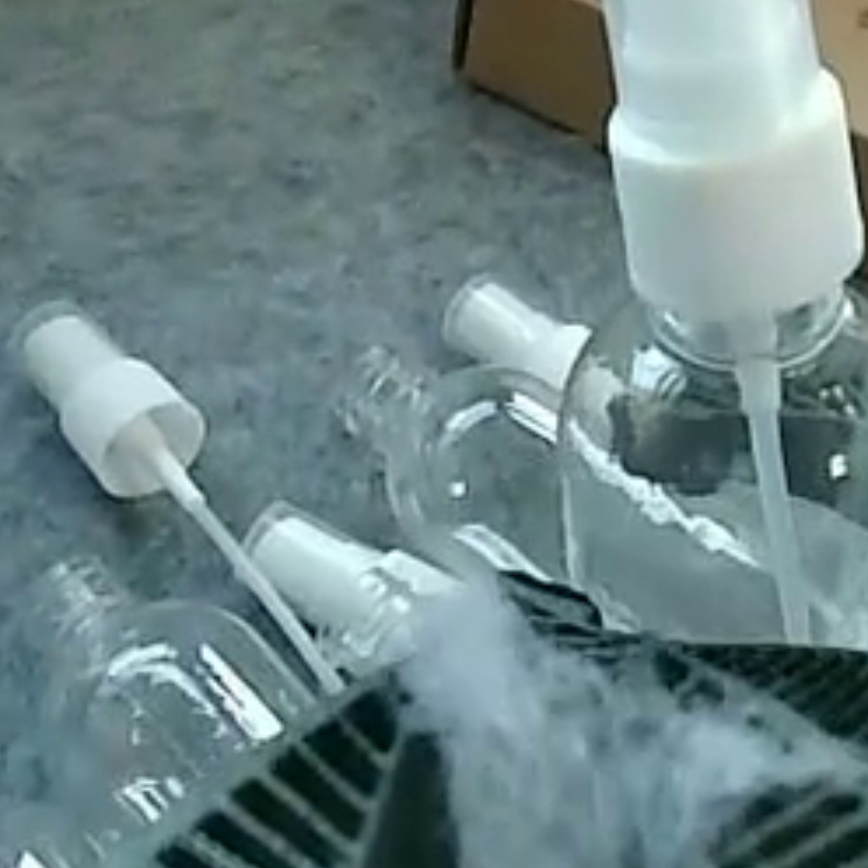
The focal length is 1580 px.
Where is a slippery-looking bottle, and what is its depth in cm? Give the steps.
Position in the image: (162, 687)
Opposite edges: (44, 737), (224, 609)
Size in the image = √((224 - 44)² + (737 - 609)²) = 221 px
Actual size ≈ 3.8 cm
Depth = focal length · actual size / size in the image = 1580 · 3.8 / 221 = 27.2 cm
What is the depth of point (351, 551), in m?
0.29
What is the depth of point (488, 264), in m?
0.36
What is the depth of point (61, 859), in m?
0.26
